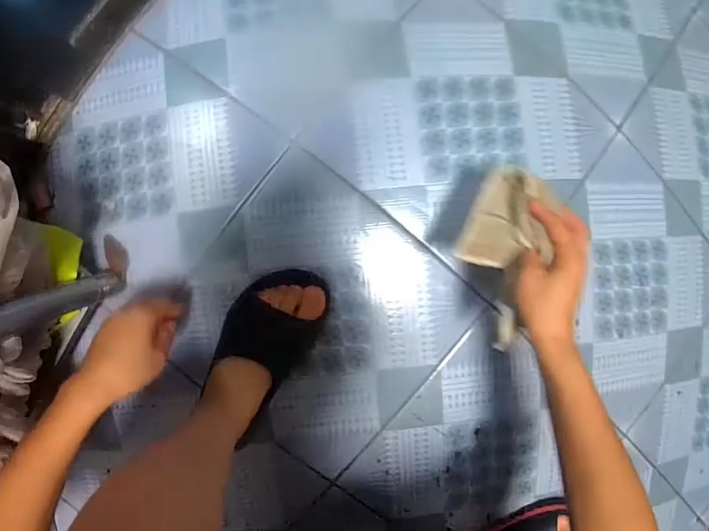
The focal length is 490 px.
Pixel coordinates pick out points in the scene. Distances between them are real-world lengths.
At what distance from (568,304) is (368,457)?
1.104 feet

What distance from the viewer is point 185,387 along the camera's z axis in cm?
56.6

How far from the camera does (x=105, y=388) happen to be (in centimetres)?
36.5

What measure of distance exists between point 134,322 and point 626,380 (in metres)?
0.63

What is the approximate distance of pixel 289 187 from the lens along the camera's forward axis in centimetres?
57.5

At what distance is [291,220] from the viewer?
57.6cm

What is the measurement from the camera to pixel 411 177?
57.4 cm

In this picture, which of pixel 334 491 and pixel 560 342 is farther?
pixel 334 491

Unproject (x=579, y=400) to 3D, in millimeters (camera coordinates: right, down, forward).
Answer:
(185, 105, 357)

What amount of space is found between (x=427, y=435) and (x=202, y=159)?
449 mm

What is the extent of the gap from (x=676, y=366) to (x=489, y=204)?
0.44m

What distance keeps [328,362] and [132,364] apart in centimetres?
25.4

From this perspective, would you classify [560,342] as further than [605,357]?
No

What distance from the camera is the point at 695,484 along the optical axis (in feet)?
2.09

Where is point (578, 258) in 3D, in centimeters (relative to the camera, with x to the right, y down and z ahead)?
(20.7, -1.0, 42.0)

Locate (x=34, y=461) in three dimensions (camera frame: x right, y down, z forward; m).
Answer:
(-0.259, 0.152, 0.310)

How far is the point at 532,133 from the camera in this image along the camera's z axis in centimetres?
57.5

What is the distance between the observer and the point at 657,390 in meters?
0.61

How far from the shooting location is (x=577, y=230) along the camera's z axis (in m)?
0.43

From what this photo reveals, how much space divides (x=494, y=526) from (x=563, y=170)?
495mm
